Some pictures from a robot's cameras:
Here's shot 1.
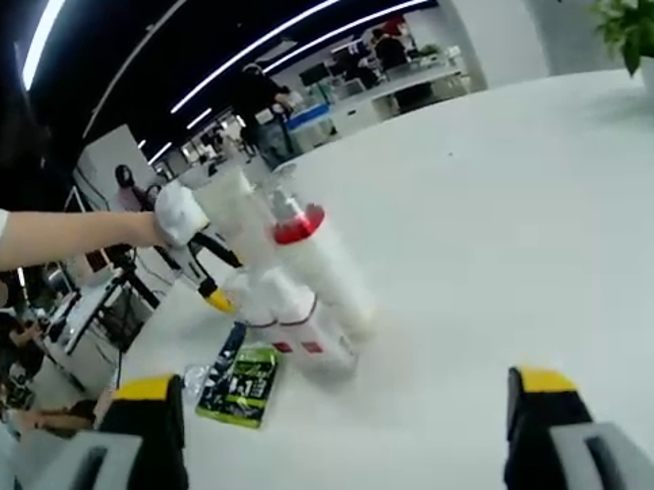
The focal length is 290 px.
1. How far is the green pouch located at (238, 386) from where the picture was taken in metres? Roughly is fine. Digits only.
0.27
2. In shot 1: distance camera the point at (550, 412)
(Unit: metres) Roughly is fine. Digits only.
0.06
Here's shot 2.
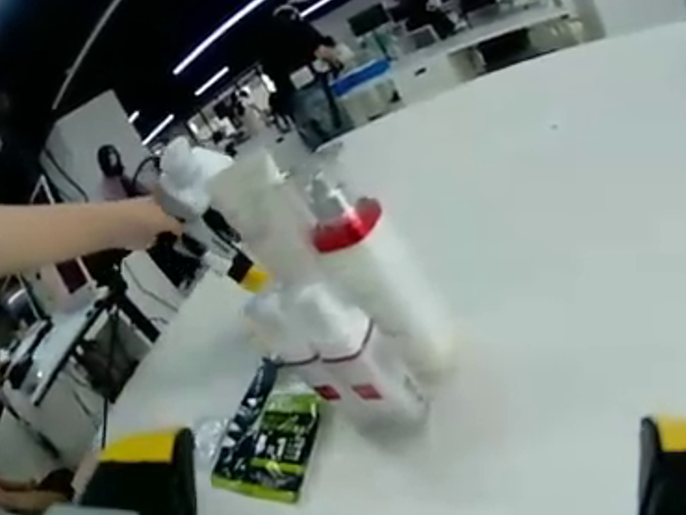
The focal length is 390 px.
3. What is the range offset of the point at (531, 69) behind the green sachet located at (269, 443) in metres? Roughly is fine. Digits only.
0.50
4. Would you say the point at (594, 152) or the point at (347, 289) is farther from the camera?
point at (594, 152)
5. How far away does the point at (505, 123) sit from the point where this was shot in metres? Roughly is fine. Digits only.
0.57
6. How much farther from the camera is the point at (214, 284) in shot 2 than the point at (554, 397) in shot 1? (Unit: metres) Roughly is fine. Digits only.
0.65
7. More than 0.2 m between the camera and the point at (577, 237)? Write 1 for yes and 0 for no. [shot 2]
1
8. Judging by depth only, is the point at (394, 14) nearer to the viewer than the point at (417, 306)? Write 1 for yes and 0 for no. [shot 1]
0
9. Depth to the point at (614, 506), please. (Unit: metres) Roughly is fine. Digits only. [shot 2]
0.12
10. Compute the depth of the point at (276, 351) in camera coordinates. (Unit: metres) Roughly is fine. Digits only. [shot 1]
0.30
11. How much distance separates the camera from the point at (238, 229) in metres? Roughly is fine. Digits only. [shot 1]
0.23
